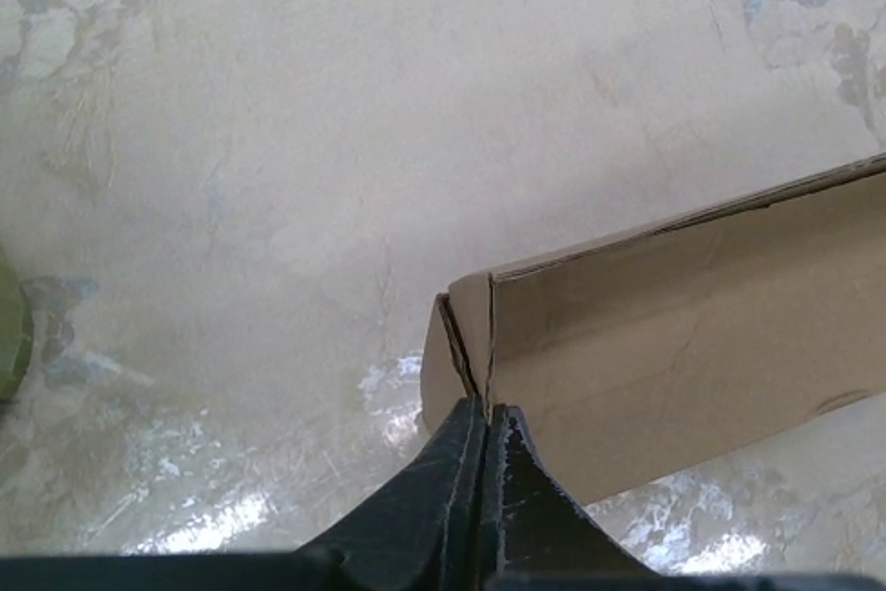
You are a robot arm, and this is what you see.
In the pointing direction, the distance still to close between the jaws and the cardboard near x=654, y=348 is 3.4 cm.
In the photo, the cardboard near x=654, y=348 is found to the right of the gripper.
